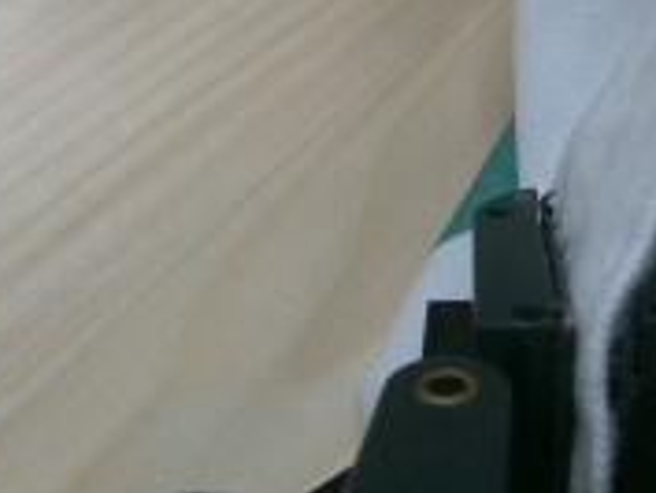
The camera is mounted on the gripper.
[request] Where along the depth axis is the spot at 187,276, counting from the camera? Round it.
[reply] 0.15 m
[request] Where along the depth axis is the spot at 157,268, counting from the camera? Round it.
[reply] 0.15 m
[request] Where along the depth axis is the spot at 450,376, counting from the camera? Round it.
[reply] 0.07 m
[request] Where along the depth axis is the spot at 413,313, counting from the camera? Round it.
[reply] 0.13 m
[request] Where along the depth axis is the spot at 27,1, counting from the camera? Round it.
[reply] 0.19 m
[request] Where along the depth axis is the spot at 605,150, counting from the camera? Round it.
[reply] 0.11 m
